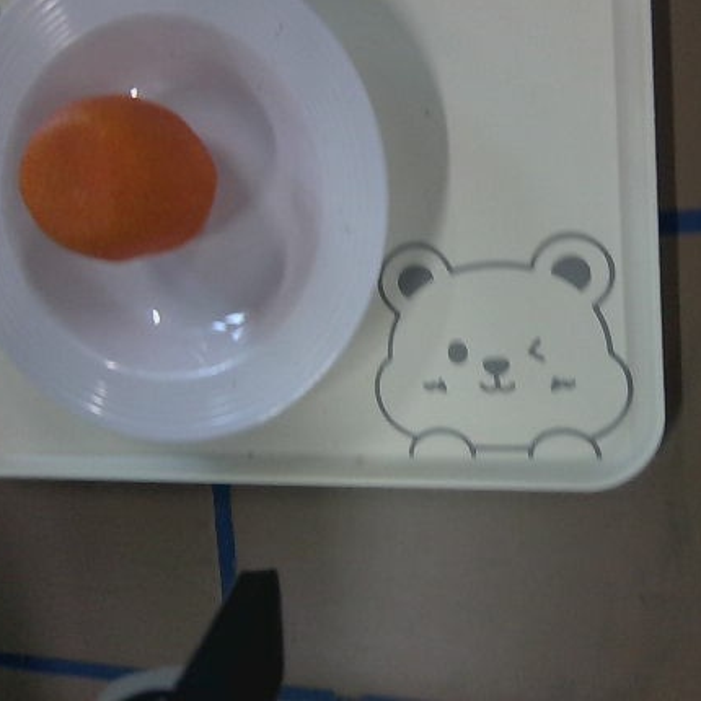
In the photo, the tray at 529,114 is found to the right of the gripper.
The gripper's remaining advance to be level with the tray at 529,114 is 0.173 m.
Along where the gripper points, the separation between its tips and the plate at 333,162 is 0.181 m.
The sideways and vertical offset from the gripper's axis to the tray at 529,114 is 0.021 m right and 0.121 m up.
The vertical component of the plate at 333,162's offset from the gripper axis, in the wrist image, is 0.102 m up.
